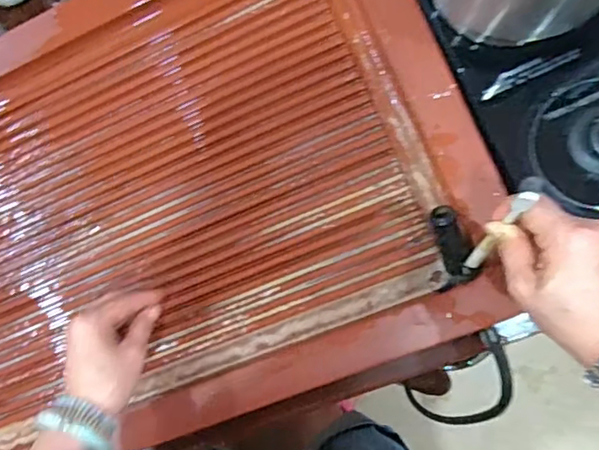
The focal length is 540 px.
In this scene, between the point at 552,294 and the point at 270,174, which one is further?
the point at 270,174

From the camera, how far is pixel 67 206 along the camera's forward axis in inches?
21.27

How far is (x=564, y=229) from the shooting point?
0.399 metres

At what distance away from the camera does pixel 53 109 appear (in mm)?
556

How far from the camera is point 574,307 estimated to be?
38.9cm

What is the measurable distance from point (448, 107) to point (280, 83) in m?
0.161

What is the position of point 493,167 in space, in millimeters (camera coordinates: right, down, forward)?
(168, -50, 542)

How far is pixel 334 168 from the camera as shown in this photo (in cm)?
56.7

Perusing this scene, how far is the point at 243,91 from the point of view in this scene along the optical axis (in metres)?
0.568

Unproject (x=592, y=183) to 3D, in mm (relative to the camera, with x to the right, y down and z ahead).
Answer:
(249, -34, 543)

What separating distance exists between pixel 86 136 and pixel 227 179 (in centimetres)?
15.9

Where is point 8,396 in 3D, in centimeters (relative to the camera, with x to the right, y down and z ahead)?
(-31.1, 18.4, 52.0)

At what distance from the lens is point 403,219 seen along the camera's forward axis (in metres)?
0.556

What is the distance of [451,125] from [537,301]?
206mm

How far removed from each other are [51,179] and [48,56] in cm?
14.2

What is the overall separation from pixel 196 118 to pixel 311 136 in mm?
119

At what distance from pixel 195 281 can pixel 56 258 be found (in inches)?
5.98

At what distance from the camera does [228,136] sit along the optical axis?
1.857ft

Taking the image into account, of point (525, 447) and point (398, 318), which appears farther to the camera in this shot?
point (525, 447)

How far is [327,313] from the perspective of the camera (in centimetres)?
54.8

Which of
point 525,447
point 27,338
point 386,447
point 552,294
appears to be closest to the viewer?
point 552,294

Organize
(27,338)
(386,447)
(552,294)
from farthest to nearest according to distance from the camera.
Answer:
1. (386,447)
2. (27,338)
3. (552,294)

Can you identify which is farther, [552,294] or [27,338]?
[27,338]
